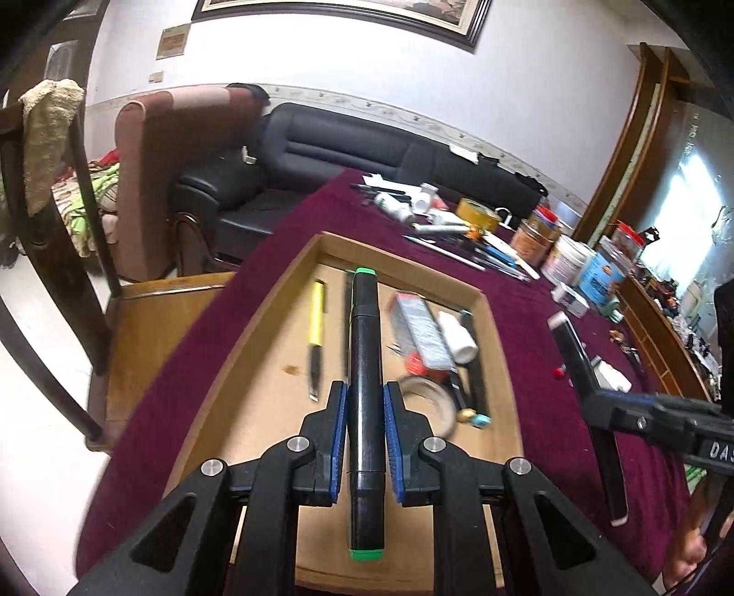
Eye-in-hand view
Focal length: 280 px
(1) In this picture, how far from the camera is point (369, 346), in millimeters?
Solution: 131
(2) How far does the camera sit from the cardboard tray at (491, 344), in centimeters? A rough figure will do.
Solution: 26
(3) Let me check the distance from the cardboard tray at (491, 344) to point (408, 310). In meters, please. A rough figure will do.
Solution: 0.09
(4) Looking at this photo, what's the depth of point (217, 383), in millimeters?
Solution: 143
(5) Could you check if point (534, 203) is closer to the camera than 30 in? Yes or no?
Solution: No.
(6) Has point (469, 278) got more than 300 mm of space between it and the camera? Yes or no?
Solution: Yes.
